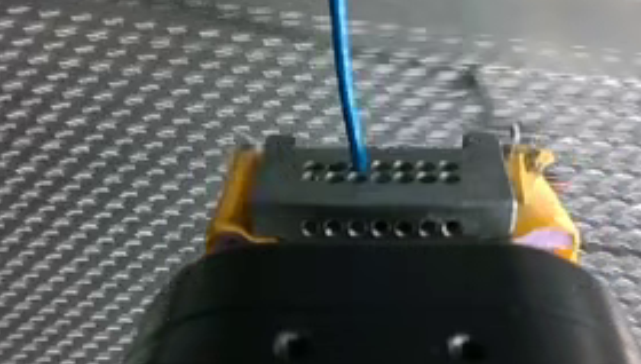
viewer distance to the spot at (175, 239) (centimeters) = 50.9
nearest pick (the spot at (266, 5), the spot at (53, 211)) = spot at (266, 5)
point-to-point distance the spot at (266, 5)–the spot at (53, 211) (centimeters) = 22.1
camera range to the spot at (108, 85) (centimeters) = 46.3
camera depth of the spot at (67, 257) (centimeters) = 52.5
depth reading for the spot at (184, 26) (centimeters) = 44.1
